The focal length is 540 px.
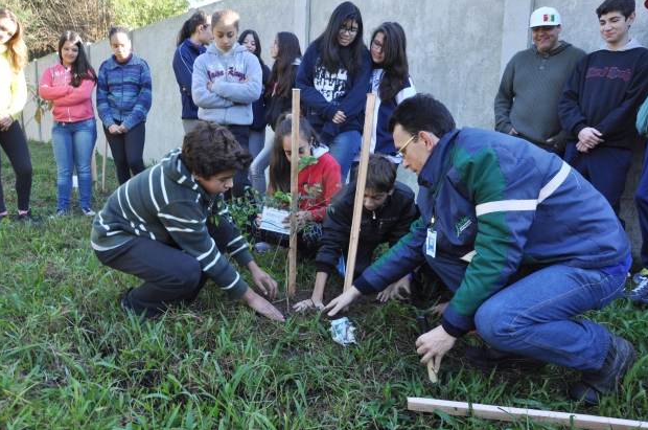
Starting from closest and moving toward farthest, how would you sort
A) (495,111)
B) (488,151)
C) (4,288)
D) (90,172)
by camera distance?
(488,151), (4,288), (495,111), (90,172)

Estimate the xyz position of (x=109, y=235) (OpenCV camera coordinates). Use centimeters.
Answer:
(-112, 11, 284)

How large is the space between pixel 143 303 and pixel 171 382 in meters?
0.66

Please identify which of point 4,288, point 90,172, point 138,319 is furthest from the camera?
point 90,172

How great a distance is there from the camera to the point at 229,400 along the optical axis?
2221mm

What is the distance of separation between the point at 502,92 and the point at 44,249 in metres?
3.68

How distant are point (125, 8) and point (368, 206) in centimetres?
1662

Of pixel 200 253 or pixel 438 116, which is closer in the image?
pixel 438 116

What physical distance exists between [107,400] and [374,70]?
3.07 meters

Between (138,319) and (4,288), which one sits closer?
(138,319)

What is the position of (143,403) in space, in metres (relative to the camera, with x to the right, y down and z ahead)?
(-0.72, 0.75, 2.17)

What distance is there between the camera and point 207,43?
564 centimetres

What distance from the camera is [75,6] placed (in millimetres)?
16930

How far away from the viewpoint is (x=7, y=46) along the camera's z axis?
197 inches

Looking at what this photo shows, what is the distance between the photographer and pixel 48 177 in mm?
7621

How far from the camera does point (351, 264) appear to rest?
2951 mm

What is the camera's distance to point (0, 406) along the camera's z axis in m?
2.09

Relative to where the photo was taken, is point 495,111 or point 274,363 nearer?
point 274,363

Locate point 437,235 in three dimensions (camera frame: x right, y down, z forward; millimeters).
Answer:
(520, 96, 2496)

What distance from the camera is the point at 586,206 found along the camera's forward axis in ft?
7.35

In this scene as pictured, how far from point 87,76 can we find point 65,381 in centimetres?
409

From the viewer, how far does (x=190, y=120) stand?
221 inches

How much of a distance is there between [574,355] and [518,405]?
1.08 feet
